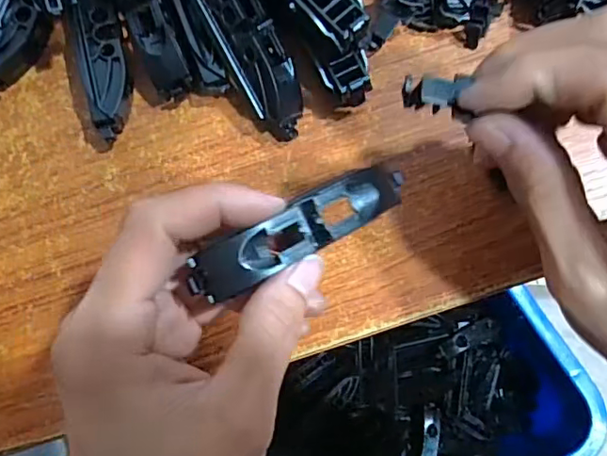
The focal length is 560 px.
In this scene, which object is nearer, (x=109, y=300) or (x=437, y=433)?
(x=109, y=300)

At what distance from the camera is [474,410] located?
53.9 centimetres

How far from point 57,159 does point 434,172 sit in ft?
0.52

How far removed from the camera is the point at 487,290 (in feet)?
0.72

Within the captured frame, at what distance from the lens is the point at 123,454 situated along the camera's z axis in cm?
14.3

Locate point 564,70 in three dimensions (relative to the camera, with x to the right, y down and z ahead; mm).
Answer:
(62, -38, 134)

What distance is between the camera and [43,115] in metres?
0.24

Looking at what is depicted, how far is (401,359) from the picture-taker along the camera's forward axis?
52.6 centimetres

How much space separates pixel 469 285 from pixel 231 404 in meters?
0.11

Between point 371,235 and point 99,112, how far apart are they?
0.394ft

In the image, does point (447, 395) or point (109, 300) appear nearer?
point (109, 300)

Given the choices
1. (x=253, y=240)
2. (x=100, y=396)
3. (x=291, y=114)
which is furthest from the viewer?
(x=291, y=114)

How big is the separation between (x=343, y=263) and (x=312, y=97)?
0.07m

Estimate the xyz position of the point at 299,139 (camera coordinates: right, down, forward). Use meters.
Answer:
(-0.002, -0.037, 0.233)

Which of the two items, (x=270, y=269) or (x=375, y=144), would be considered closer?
(x=270, y=269)

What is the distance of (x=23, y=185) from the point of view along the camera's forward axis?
23.9 cm

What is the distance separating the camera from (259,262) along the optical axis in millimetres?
164

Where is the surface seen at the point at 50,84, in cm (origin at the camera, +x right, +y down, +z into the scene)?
(-11.1, -6.3, 24.5)

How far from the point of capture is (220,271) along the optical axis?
0.16 metres

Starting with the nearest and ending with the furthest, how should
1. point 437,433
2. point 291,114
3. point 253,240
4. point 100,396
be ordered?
1. point 100,396
2. point 253,240
3. point 291,114
4. point 437,433

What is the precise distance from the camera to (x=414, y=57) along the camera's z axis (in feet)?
0.77

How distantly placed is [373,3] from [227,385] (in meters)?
0.17
